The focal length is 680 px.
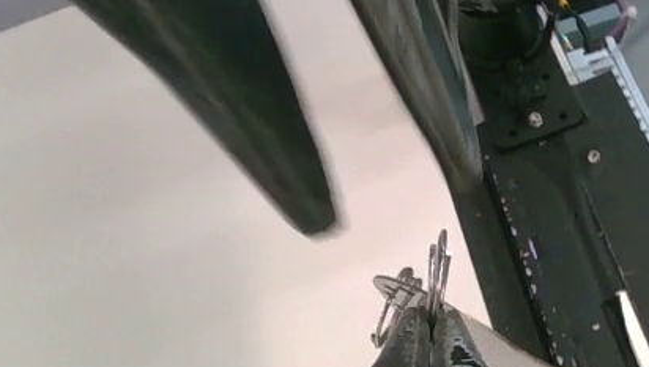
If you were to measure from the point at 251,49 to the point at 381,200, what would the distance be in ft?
1.364

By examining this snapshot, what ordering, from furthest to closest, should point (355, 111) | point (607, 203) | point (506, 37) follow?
1. point (355, 111)
2. point (506, 37)
3. point (607, 203)

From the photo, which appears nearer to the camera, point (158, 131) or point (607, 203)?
point (607, 203)

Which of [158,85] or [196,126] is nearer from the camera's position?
[196,126]

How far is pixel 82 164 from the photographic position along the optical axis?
659mm

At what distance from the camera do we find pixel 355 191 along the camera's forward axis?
54.6cm

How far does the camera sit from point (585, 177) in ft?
1.558

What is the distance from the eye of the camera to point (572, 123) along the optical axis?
49.4cm

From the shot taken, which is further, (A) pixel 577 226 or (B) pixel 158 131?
(B) pixel 158 131

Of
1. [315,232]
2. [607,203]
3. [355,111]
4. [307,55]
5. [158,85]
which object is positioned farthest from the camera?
[158,85]

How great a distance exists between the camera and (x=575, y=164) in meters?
0.482

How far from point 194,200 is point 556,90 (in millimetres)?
311

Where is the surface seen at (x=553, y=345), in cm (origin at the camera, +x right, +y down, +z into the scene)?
(15.2, 10.8, 42.6)

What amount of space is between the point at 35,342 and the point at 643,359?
468mm

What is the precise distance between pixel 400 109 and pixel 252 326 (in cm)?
21.3

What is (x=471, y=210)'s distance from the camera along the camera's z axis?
50.6cm

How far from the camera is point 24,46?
0.768 meters

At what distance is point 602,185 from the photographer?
46.7 cm

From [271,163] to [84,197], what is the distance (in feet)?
1.828

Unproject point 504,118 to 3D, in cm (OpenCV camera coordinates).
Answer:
(14.0, -5.0, 51.6)

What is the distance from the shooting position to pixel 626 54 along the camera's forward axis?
0.514 metres

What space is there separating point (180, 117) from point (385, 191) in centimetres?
21.6

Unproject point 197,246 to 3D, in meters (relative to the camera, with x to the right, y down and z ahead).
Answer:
(-0.100, 0.052, 0.572)
